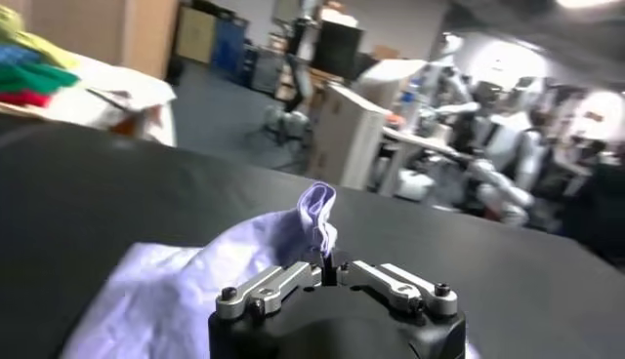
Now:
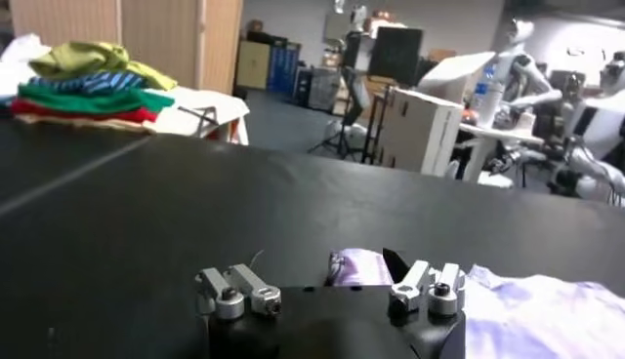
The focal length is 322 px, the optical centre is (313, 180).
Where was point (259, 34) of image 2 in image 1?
[204, 3]
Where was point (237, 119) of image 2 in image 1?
[159, 105]
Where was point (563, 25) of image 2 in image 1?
[490, 41]
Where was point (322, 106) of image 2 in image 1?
[266, 89]
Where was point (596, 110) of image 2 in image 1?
[498, 126]
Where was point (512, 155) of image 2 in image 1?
[430, 159]
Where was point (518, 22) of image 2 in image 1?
[448, 36]
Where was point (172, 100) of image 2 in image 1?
[76, 79]
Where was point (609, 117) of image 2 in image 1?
[507, 134]
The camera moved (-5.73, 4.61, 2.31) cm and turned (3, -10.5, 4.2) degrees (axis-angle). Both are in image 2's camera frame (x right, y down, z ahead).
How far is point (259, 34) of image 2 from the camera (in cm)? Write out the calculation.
Same point in image 1: (204, 3)
Lens distortion: small
Corrected for the turn = (204, 3) rotated by (-3, 10.5, -4.2) degrees = (257, 37)
Parallax in y = 37 - 34 = 3 px, too small to triangulate
Depth ~ 711.1 cm
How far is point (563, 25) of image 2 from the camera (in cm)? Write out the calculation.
Same point in image 1: (490, 41)
Lens distortion: small
Corrected for the turn = (490, 41) rotated by (-3, 10.5, -4.2) degrees = (559, 29)
Parallax in x = 559 - 563 = -4 px, too small to triangulate
Depth ~ 572.7 cm
